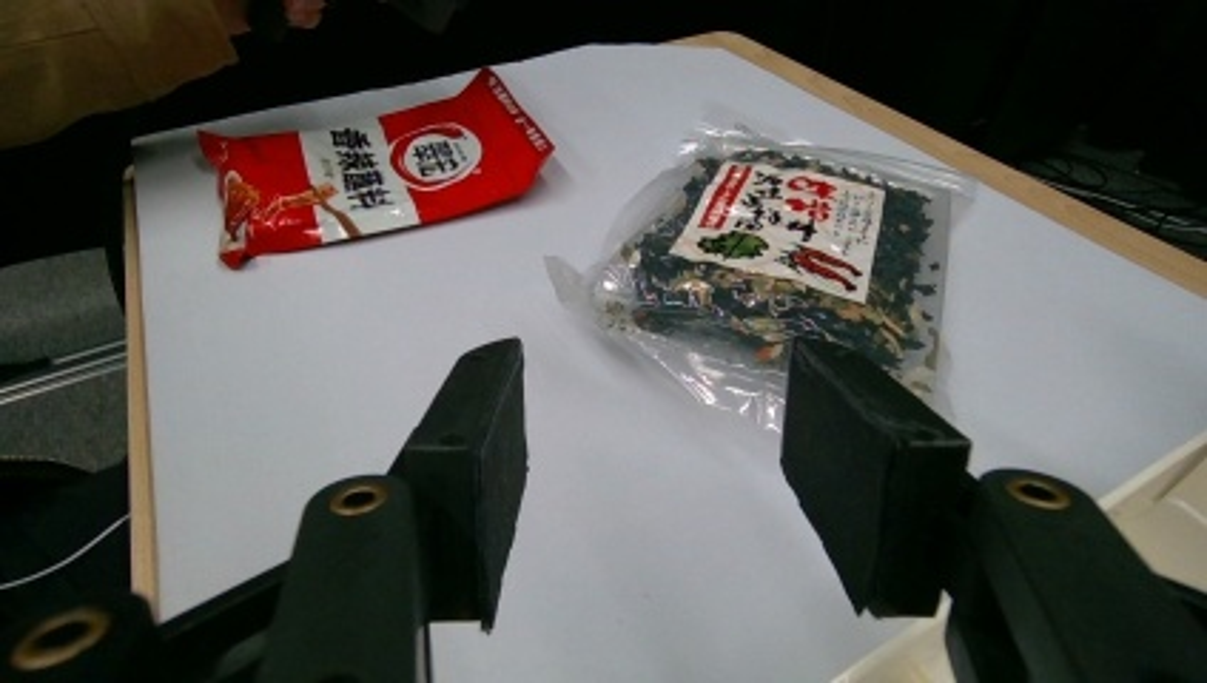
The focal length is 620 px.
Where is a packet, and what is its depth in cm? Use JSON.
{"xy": [405, 169], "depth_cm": 42.2}
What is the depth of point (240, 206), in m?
0.37
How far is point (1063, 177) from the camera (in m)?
1.70
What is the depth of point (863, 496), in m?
0.07
